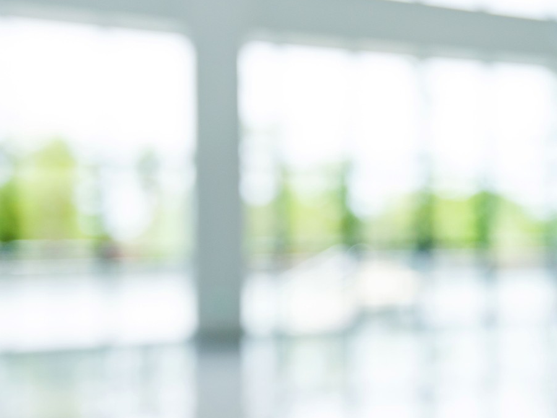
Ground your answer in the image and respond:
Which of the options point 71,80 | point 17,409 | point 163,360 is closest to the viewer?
point 17,409

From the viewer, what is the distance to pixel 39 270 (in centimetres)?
1213

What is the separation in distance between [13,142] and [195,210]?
2.54m

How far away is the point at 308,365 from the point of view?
32.6ft

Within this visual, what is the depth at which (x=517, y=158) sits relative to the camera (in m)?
14.4

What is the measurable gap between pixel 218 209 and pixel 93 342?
2.48 m

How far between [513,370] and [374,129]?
523cm

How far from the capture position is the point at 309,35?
40.2ft

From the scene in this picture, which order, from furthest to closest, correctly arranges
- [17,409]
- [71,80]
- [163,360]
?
[71,80]
[163,360]
[17,409]

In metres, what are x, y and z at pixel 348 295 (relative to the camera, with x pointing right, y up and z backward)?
(1.05, -1.30, -13.75)

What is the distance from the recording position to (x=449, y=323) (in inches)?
555

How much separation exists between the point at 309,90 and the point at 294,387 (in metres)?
5.68

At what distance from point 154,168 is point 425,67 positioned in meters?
4.30

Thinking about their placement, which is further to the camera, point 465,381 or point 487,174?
point 487,174

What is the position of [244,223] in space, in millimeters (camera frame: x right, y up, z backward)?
(-416, -189, -11662)

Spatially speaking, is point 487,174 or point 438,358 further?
point 487,174

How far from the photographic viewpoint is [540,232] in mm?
14470

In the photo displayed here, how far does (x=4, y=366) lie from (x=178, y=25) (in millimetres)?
4501

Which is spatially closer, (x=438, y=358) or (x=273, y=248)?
(x=438, y=358)

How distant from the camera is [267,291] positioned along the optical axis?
12.6 metres

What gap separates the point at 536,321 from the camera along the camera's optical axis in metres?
14.4

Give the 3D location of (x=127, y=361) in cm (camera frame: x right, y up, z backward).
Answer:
(-166, -170, -1033)

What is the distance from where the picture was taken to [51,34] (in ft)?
39.1
